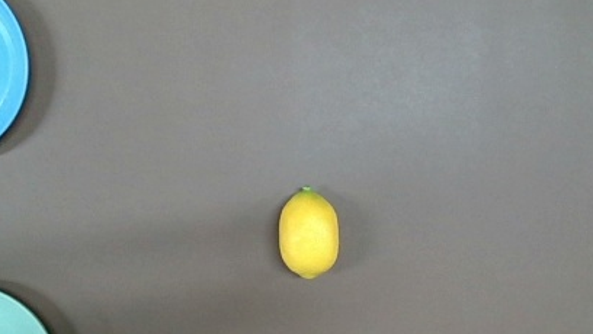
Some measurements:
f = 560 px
To fit around the lemon at (307, 217), the fingers should spread 5.7 centimetres.
The longest visible dimension of the lemon at (307, 217) is 9.2 centimetres.
